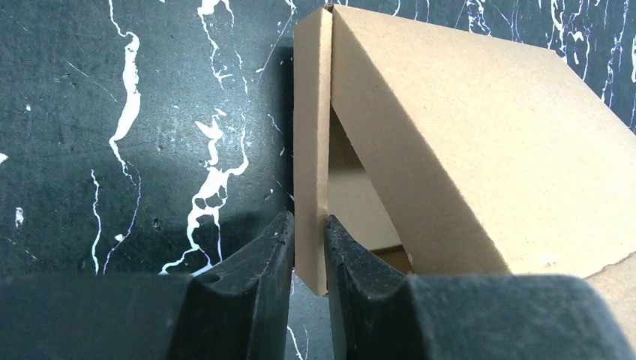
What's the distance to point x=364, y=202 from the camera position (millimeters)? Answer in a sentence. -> Point x=364, y=202 is at a depth of 191 mm.
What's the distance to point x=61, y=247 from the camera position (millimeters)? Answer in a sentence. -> Point x=61, y=247 is at a depth of 137 mm.
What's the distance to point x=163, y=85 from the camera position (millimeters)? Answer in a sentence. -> Point x=163, y=85 is at a depth of 151 mm.
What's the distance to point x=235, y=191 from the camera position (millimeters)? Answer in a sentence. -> Point x=235, y=191 is at a depth of 167 mm.
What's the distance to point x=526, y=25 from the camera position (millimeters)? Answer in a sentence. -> Point x=526, y=25 is at a depth of 261 mm.
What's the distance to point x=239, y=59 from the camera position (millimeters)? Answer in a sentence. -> Point x=239, y=59 is at a depth of 165 mm.
